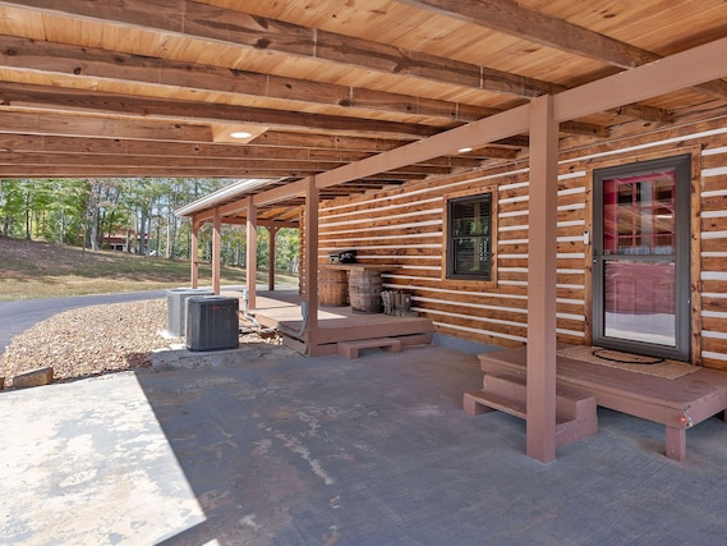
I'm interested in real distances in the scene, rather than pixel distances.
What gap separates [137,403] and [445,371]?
3550 millimetres

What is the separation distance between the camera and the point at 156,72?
267 cm

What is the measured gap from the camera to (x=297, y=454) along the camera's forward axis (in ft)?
10.6

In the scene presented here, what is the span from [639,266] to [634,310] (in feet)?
1.50

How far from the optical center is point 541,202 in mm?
3173

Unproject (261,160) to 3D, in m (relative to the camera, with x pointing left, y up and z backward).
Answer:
(1.27, 1.39, -5.44)

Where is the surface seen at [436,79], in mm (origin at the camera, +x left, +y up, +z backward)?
(-471, 1253, -2895)

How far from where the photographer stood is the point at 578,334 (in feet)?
17.2

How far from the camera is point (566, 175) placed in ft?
17.5

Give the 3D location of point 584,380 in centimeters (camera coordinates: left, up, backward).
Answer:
(-188, -92, -385)

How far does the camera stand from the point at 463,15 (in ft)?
6.87

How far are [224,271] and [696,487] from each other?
27560 millimetres

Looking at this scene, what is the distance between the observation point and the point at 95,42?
2433 millimetres

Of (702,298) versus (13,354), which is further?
(13,354)

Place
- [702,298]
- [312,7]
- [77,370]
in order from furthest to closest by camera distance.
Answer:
1. [77,370]
2. [702,298]
3. [312,7]

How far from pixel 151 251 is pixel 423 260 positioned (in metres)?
37.3

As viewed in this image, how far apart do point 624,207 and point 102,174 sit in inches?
255

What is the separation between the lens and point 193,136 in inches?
168

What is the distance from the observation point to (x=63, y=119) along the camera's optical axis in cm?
369

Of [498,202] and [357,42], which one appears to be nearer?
[357,42]

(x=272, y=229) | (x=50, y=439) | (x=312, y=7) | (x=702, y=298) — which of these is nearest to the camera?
(x=312, y=7)

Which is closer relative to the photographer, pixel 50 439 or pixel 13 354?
pixel 50 439

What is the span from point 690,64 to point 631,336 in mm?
3040
